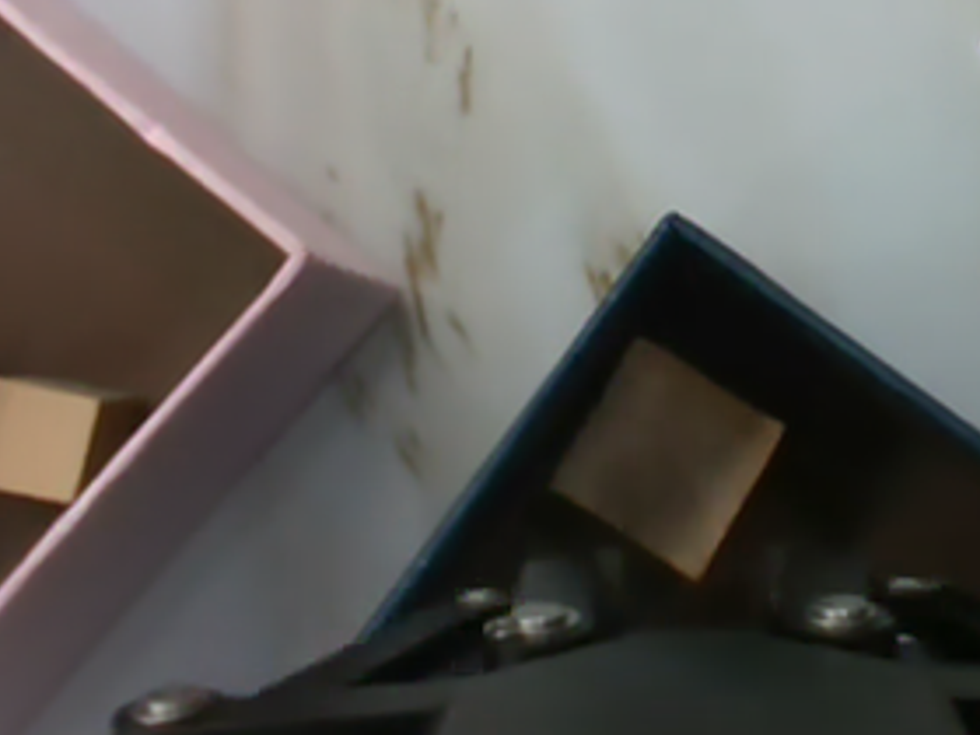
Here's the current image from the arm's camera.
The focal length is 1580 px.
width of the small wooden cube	1.3 inches
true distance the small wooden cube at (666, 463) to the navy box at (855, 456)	1.5 inches
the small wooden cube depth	11.4 inches
